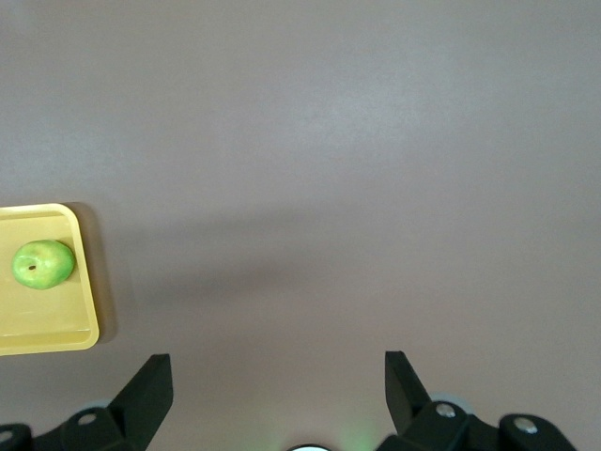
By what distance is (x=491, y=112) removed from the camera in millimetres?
576

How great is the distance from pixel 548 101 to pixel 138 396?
2.242 ft

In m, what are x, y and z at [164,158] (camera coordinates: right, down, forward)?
(-0.230, -0.115, 0.604)

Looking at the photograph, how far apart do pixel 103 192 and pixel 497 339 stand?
2.426 ft

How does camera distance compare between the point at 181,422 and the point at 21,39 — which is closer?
the point at 21,39

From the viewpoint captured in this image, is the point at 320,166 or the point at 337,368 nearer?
the point at 320,166

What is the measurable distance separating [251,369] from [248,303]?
0.426 feet

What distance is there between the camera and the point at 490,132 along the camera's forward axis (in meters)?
0.582

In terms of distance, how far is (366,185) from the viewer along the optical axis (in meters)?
0.604

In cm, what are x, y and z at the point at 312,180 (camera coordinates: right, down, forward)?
(1.6, -7.7, 60.5)

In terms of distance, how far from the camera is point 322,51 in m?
0.566

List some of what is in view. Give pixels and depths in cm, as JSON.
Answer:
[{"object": "yellow tray", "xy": [57, 329], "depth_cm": 66.4}, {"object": "bare brown counter", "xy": [356, 170], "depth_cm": 60.0}, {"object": "green apple", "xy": [43, 264], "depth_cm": 57.3}]

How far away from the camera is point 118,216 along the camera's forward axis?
0.626 metres

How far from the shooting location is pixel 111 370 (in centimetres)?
68.1

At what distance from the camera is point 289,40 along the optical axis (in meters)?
0.565

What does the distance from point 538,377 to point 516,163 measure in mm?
394

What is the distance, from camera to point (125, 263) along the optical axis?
64.1 centimetres
